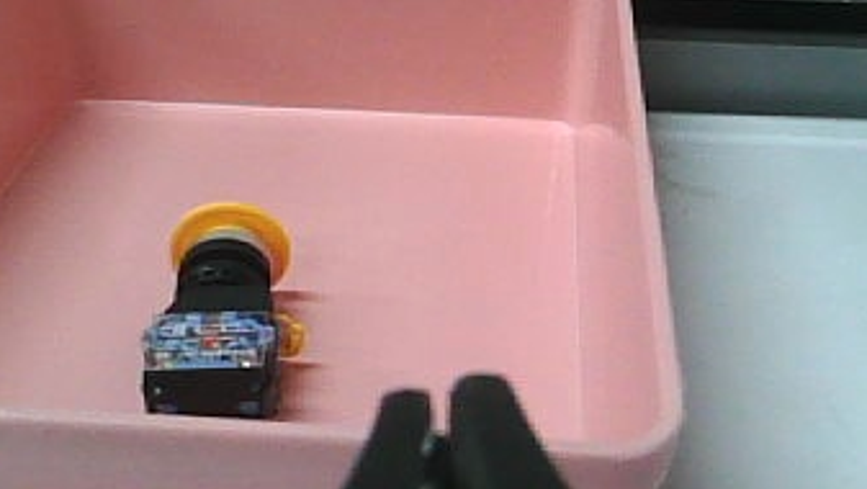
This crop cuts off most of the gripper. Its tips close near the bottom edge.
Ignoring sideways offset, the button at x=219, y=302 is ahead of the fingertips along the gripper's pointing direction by 23.1 centimetres.
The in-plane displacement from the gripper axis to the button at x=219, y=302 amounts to 6.6 centimetres left and 10.5 centimetres down.
